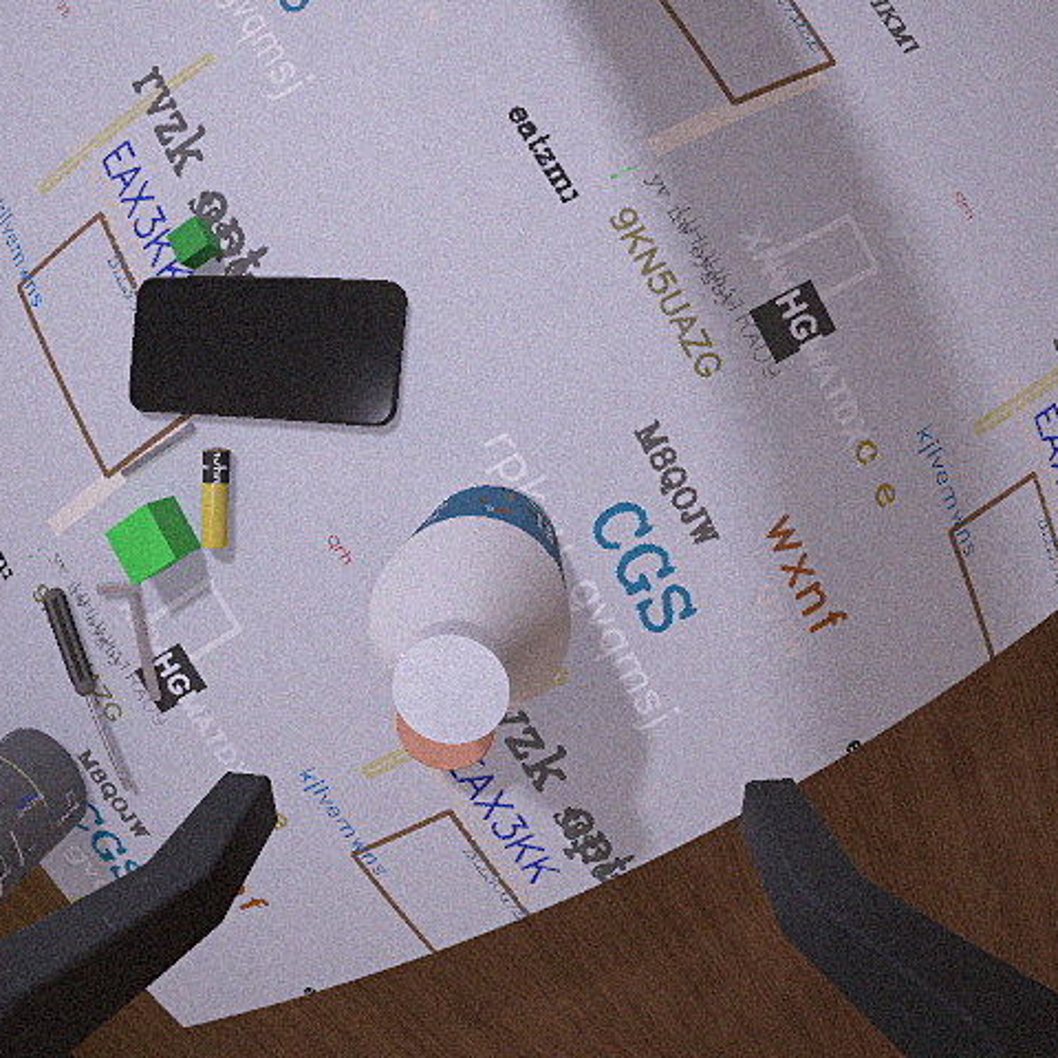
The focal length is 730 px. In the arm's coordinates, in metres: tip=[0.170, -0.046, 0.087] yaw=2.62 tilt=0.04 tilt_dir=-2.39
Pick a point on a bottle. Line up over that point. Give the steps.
Bottle: pixel (481, 591)
Where the gripper would land: (517, 626)
Gap right in the image ≈ -0.010 m
Gap up in the image ≈ 0.010 m
Image right, in the arm's axes = (cos(yaw), sin(yaw)) = (cos(2.62), sin(2.62)) = (-0.867, 0.498)
Image up, in the arm's axes = (-sin(yaw), cos(yaw)) = (-0.498, -0.867)
Move = gap right · image right + gap up · image up = -0.010 · (-0.867, 0.498) + 0.010 · (-0.498, -0.867) = (0.004, -0.014) m
Goal = tip + move = (0.170, -0.046) + (0.004, -0.014) = (0.174, -0.060) m
Distance to move = √(0.004² + (-0.014)²) = 0.015 m
Lined up to begin with (within 0.02 m)? 0.015 < 0.02, so yes
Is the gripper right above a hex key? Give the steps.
Hex key: pixel (137, 629)
Where the gripper would land: (517, 626)
Gap right in the image ≈ -0.215 m
Gap up in the image ≈ -0.053 m
Image right, in the arm's axes = (cos(yaw), sin(yaw)) = (cos(2.62), sin(2.62)) = (-0.867, 0.498)
Image up, in the arm's axes = (-sin(yaw), cos(yaw)) = (-0.498, -0.867)
Move = gap right · image right + gap up · image up = -0.215 · (-0.867, 0.498) + (-0.053) · (-0.498, -0.867) = (0.213, -0.061) m
Goal = tip + move = (0.170, -0.046) + (0.213, -0.061) = (0.383, -0.107) m
Distance to move = √(0.213² + (-0.061)²) = 0.222 m
Lined up (within 0.02 m)? 0.222 ≥ 0.02, so no
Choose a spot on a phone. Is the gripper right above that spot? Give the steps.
Phone: pixel (270, 347)
Where the gripper would land: (517, 626)
Gap right in the image ≈ -0.124 m
Gap up in the image ≈ 0.094 m
Image right, in the arm's axes = (cos(yaw), sin(yaw)) = (cos(2.62), sin(2.62)) = (-0.867, 0.498)
Image up, in the arm's axes = (-sin(yaw), cos(yaw)) = (-0.498, -0.867)
Move = gap right · image right + gap up · image up = -0.124 · (-0.867, 0.498) + 0.094 · (-0.498, -0.867) = (0.061, -0.143) m
Goal = tip + move = (0.170, -0.046) + (0.061, -0.143) = (0.231, -0.189) m
Distance to move = √(0.061² + (-0.143)²) = 0.155 m
Lined up (within 0.02 m)? 0.155 ≥ 0.02, so no
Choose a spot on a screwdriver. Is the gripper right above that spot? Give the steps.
Screwdriver: pixel (78, 666)
Where the gripper would land: (517, 626)
Gap right in the image ≈ -0.257 m
Gap up in the image ≈ -0.076 m
Image right, in the arm's axes = (cos(yaw), sin(yaw)) = (cos(2.62), sin(2.62)) = (-0.867, 0.498)
Image up, in the arm's axes = (-sin(yaw), cos(yaw)) = (-0.498, -0.867)
Move = gap right · image right + gap up · image up = -0.257 · (-0.867, 0.498) + (-0.076) · (-0.498, -0.867) = (0.261, -0.062) m
Goal = tip + move = (0.170, -0.046) + (0.261, -0.062) = (0.431, -0.108) m
Distance to move = √(0.261² + (-0.062)²) = 0.268 m
Lined up (within 0.02 m)? 0.268 ≥ 0.02, so no
